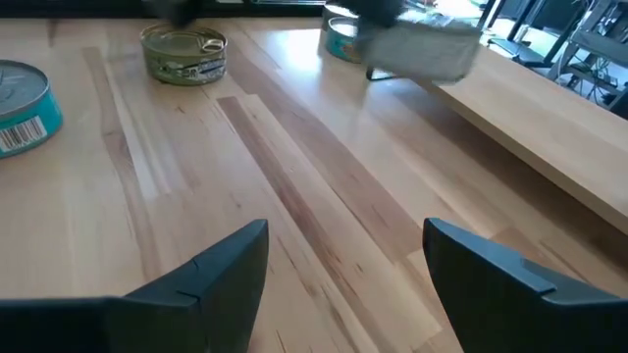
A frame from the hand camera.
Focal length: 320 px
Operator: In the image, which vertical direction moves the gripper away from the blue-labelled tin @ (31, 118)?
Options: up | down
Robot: down
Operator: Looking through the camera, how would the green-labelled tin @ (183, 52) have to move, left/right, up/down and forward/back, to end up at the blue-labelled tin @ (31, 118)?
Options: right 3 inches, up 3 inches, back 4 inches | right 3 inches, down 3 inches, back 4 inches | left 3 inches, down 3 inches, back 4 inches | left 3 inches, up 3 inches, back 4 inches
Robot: left 3 inches, down 3 inches, back 4 inches
